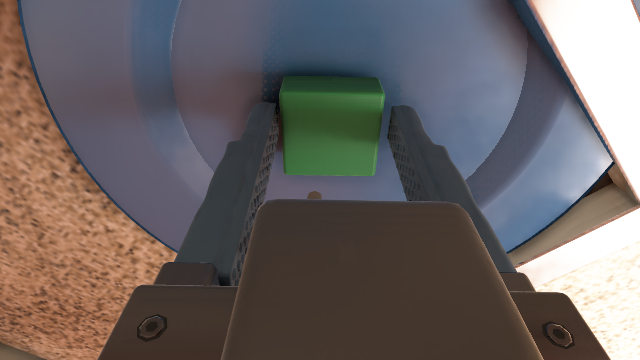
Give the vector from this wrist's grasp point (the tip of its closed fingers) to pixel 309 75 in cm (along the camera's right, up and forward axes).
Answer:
(-1.2, 2.2, 0.0)

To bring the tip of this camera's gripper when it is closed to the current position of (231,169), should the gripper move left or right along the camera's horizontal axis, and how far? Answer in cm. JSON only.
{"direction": "left", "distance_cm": 3.5}

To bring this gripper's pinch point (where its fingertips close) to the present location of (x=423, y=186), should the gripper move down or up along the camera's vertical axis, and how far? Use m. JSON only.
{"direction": "down", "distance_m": 0.031}

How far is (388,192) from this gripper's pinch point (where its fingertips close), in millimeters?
64

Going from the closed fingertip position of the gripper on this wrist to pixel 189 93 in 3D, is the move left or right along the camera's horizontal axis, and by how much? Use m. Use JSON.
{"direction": "left", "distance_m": 0.071}

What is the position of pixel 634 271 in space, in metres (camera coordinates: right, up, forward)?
(0.229, -0.067, 0.253)

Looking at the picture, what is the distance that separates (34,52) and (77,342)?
0.278 metres

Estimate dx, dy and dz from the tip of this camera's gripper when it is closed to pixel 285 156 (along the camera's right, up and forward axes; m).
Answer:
(-0.023, -0.017, 0.001)

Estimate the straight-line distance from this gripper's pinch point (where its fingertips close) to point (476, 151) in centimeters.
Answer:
8.4

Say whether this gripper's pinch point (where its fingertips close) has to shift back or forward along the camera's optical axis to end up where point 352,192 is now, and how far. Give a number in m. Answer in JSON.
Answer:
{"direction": "forward", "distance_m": 0.041}

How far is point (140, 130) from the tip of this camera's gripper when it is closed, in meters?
0.096

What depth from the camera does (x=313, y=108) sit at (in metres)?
0.153

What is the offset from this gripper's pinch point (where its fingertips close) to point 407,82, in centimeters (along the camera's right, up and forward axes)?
(3.6, 1.9, 0.2)

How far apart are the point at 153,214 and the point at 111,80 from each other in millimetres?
79

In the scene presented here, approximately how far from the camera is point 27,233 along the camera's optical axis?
23.5 cm

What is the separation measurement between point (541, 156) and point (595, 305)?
0.182m

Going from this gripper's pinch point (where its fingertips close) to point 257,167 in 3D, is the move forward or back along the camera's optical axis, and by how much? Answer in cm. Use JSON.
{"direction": "back", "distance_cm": 5.0}

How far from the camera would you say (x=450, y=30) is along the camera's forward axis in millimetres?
154

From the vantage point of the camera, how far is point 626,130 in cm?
16.3

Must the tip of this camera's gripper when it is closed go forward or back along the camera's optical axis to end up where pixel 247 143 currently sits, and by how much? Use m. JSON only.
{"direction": "back", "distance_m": 0.039}
